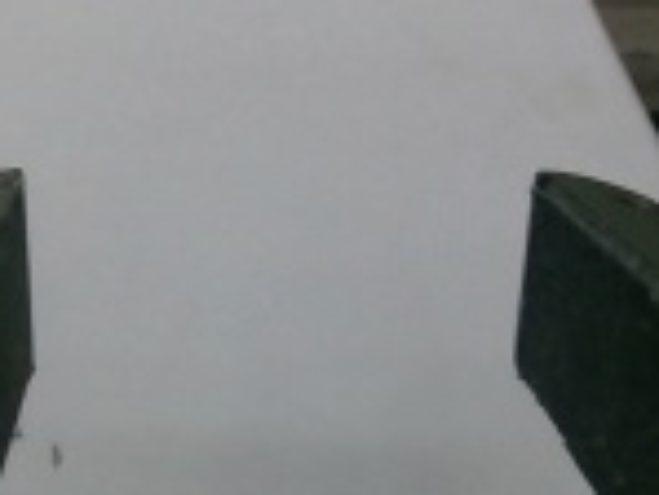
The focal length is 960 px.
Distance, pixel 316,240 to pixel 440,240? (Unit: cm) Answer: 2.6
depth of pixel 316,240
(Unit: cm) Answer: 20.7
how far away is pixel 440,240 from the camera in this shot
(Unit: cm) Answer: 20.7
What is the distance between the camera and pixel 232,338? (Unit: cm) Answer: 18.5
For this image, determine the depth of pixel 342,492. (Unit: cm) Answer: 15.8
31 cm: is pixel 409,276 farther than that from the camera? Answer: no
